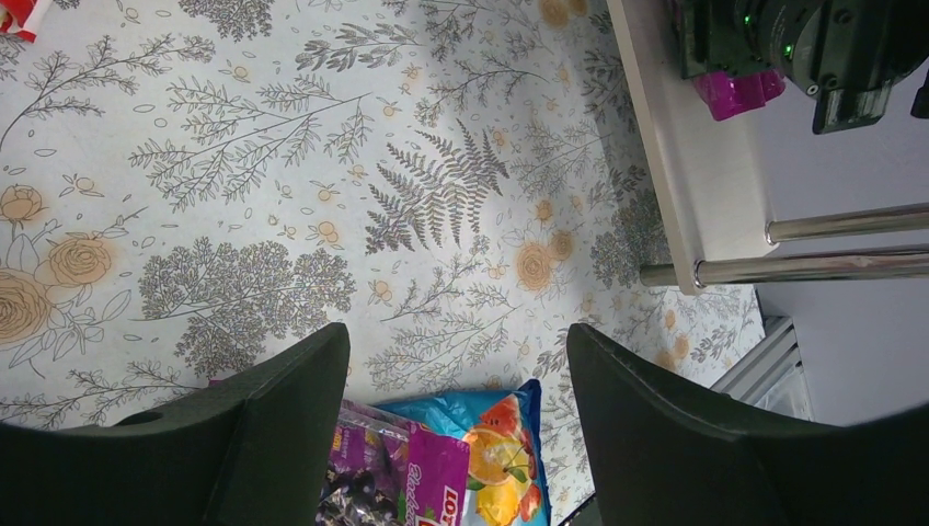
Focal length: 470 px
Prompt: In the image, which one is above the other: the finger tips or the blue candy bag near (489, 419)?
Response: the finger tips

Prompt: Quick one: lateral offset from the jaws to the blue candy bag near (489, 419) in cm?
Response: right: 2.0 cm

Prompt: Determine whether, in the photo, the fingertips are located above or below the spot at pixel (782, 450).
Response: above

